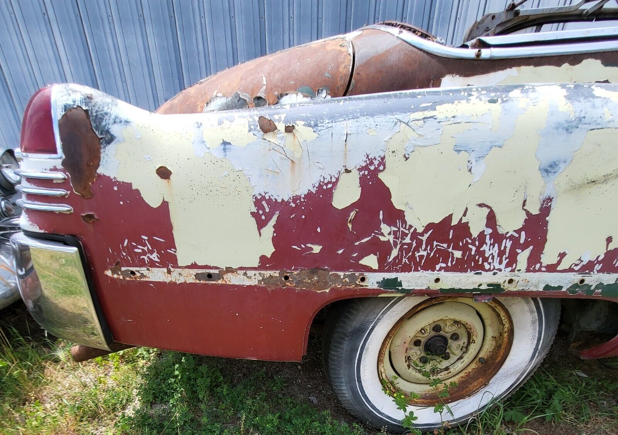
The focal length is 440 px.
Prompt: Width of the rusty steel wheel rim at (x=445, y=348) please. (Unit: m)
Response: The width of the rusty steel wheel rim at (x=445, y=348) is 0.445 m.

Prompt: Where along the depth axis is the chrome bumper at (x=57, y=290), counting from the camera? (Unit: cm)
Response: The z-distance from the camera to the chrome bumper at (x=57, y=290) is 110.7 cm.

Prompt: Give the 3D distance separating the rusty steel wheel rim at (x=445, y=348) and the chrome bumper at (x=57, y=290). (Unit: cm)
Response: The chrome bumper at (x=57, y=290) lies at a distance from the rusty steel wheel rim at (x=445, y=348) of about 110.6 cm.

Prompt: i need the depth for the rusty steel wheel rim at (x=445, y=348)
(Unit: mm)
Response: Measured from the camera, the rusty steel wheel rim at (x=445, y=348) is 1368 mm away.

